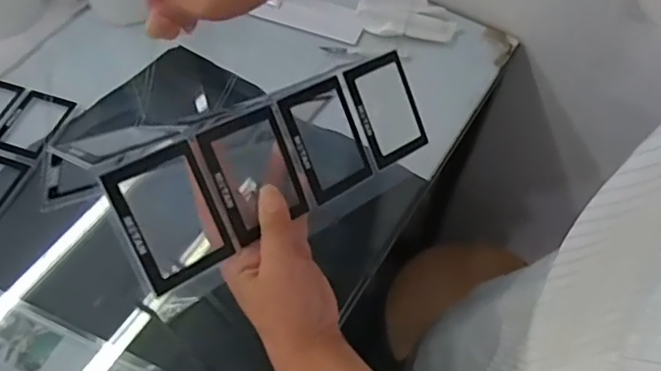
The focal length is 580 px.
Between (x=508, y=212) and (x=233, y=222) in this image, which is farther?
(x=508, y=212)

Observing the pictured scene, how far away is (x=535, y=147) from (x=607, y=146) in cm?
21.6

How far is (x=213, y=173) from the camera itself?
39.9 centimetres

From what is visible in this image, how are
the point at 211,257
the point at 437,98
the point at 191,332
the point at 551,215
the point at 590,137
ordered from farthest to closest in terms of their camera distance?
the point at 551,215, the point at 590,137, the point at 437,98, the point at 191,332, the point at 211,257

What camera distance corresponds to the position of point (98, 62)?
0.848 m

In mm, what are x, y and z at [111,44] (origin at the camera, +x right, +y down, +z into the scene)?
(-318, -205, 847)

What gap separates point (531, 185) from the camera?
3.422 feet

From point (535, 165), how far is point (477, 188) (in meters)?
0.131

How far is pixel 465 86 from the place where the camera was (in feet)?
2.349

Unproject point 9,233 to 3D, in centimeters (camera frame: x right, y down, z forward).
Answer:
(-32.8, 5.0, 59.8)

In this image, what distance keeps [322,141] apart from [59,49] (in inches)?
16.68

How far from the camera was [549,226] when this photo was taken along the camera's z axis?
3.356ft

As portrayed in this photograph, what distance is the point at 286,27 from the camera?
761 mm

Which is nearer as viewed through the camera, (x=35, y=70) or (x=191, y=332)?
(x=191, y=332)

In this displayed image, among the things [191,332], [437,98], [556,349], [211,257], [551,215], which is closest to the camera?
[556,349]

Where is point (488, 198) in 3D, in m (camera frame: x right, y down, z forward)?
(0.301, 0.024, 1.110)

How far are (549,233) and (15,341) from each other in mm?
831

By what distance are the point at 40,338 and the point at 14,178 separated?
187mm

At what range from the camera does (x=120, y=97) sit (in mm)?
706

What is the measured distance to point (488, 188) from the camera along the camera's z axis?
110.4cm

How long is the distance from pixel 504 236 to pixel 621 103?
0.409m

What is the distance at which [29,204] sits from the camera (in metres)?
0.615

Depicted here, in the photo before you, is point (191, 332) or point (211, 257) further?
point (191, 332)
